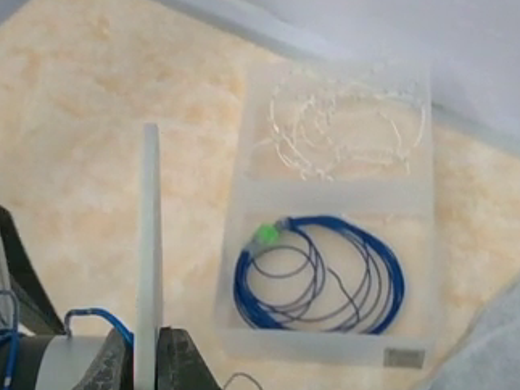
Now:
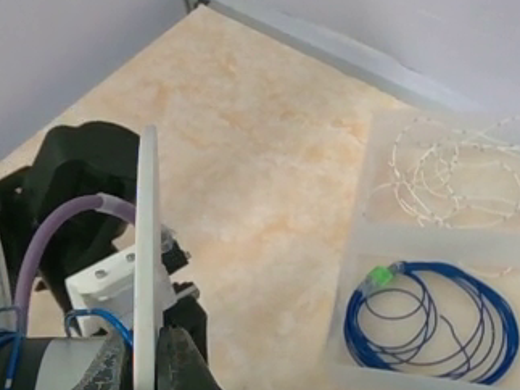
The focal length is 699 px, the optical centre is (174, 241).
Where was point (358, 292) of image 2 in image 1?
[245, 252]
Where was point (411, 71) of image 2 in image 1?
[285, 24]
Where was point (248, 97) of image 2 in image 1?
[123, 60]
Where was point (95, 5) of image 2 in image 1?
out of view
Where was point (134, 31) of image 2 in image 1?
out of view
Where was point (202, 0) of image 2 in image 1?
out of view
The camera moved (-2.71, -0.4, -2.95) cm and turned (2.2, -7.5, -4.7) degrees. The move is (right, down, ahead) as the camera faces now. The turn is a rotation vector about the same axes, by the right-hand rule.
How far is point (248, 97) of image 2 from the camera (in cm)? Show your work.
Match in image 1: (123, 60)
Lens distortion: small
With the camera's turn undone = (123, 60) rotated by (-2.2, 7.5, 4.7) degrees = (228, 89)
Shift in x = 228 - 248 = -20 px
Pixels from centre = 228 - 174 = 54 px
Depth = (focal length * move right - pixels from centre * move ahead) / shift = (699 * (-2.71) - 54 * (-2.95)) / (-20) = (-1894.29 - (-159.3)) / (-20) = -1734.99 / (-20) = 86.7 cm
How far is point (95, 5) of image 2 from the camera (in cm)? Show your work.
Match in image 1: out of view, so can't triangulate
Estimated depth: about 95.5 cm
